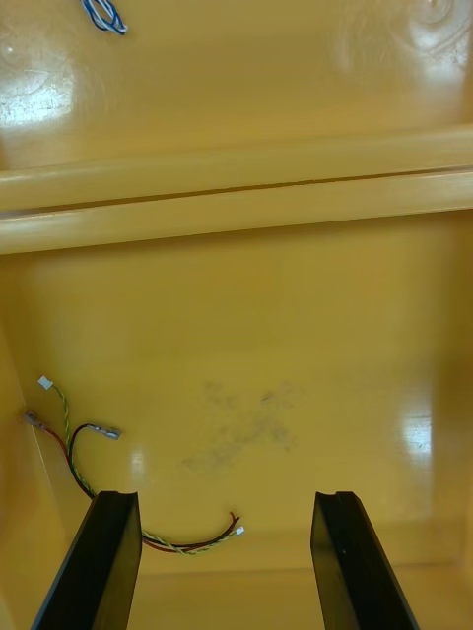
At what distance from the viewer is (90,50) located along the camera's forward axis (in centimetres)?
19.2

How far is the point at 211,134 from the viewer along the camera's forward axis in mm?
203

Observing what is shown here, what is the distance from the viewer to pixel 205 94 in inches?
7.78

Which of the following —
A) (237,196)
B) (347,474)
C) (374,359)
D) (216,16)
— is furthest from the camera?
(347,474)

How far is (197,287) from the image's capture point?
231mm

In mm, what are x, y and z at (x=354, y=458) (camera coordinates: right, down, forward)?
(87, 99, 267)

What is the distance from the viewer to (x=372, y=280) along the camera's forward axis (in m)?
0.23

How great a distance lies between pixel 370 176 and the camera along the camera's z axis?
5.93 inches

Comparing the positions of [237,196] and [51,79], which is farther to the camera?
[51,79]

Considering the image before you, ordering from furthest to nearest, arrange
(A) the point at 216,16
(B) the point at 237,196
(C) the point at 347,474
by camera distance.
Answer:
1. (C) the point at 347,474
2. (A) the point at 216,16
3. (B) the point at 237,196

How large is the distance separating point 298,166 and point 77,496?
0.890 ft

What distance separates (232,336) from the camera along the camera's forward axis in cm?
24.0

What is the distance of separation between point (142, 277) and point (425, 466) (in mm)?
230

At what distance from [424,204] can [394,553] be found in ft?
0.89

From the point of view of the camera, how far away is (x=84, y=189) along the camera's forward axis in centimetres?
15.2

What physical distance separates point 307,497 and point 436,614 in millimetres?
117

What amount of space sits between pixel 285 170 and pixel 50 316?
0.17 meters

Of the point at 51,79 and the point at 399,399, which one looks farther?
the point at 399,399

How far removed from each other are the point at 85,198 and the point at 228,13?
120mm

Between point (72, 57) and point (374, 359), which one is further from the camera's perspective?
point (374, 359)

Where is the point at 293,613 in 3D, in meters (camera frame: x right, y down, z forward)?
(0.047, 0.216, 0.278)

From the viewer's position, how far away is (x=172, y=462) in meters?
0.27

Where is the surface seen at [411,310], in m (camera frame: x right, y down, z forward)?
(0.110, -0.002, 0.233)
